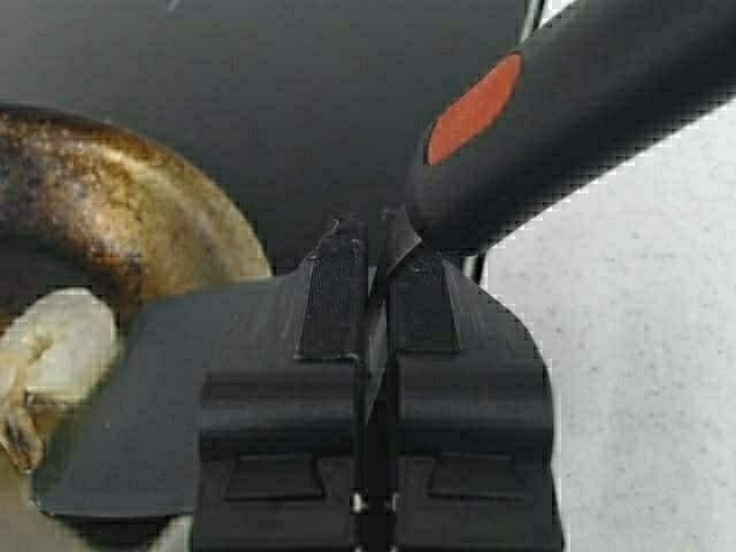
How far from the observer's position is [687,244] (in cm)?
24.5

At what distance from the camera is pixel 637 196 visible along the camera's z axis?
25.9cm

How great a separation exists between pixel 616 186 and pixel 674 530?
12.2 centimetres

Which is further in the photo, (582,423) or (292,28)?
(292,28)

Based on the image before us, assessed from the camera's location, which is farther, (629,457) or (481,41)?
(481,41)

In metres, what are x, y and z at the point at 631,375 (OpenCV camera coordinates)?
(0.071, 0.035, 0.224)

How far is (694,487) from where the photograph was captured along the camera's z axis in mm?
205

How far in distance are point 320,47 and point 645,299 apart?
7.12 inches

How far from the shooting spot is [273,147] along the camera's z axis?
29.3cm

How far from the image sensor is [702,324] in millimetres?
231

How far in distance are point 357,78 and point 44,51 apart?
6.82 inches

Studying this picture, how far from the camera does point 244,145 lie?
297 mm

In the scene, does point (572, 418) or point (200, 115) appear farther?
point (200, 115)

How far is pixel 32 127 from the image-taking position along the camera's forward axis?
257 mm

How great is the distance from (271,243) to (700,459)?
15.7 cm

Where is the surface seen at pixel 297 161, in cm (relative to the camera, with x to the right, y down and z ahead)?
(-4.0, -3.8, 28.5)

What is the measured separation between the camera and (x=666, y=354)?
22.6 centimetres

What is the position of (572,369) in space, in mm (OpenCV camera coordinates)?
(53, 34, 229)

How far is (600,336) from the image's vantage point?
0.756ft

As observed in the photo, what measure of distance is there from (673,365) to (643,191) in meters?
0.066

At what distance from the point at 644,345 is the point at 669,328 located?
0.034 ft
